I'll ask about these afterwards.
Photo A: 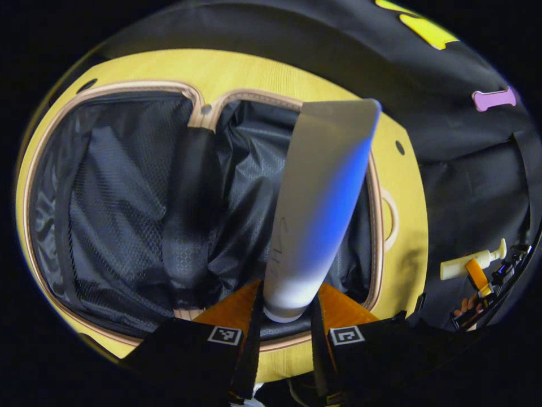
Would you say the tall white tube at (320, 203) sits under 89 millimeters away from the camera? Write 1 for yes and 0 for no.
1
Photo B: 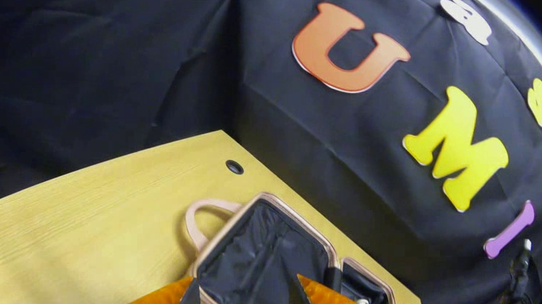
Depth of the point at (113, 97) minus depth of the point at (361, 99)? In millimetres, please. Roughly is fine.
about -99 millimeters
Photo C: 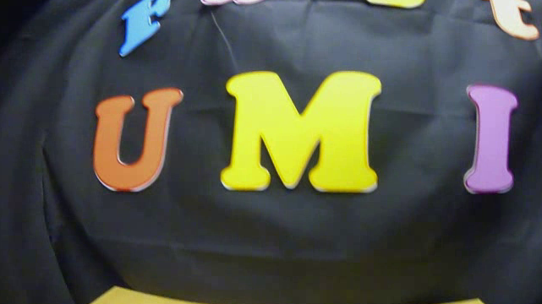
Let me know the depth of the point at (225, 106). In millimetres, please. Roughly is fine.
about 560 millimeters
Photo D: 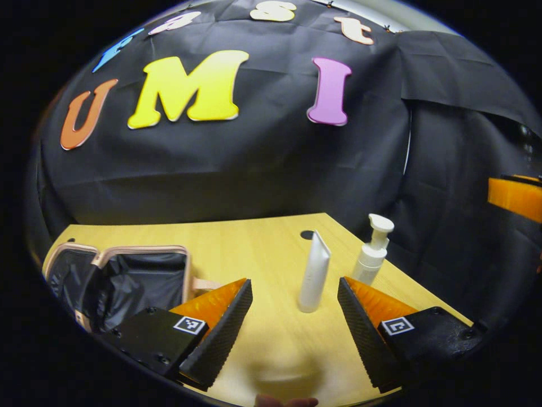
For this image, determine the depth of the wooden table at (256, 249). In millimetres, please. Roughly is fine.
about 414 millimeters
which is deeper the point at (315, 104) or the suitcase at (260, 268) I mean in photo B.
the point at (315, 104)
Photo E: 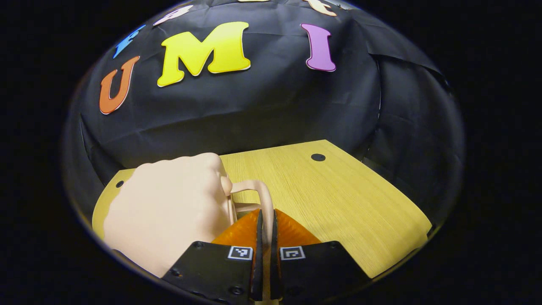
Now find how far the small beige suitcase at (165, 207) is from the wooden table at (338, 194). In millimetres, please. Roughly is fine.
about 359 millimeters
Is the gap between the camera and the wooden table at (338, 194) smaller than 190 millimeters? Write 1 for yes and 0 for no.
0
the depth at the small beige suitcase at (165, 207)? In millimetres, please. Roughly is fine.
about 99 millimeters
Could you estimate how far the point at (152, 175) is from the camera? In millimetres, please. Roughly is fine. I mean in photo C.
about 593 millimeters
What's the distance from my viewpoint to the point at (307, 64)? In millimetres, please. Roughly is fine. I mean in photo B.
about 571 millimeters
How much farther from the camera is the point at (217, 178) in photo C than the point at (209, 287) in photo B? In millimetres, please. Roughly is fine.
352 millimeters
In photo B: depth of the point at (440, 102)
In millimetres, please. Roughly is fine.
about 485 millimeters
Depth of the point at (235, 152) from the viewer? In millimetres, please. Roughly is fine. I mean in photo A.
about 205 millimeters
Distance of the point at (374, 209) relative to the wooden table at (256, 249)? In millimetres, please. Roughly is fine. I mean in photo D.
about 561 millimeters
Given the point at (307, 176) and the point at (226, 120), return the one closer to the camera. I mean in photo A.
the point at (307, 176)
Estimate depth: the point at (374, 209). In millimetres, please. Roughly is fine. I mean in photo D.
about 682 millimeters
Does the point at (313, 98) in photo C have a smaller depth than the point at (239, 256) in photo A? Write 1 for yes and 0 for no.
0
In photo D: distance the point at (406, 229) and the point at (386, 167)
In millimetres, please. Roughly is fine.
about 324 millimeters
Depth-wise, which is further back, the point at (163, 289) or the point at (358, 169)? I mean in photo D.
the point at (358, 169)
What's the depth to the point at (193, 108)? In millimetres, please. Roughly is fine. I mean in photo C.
about 579 millimeters
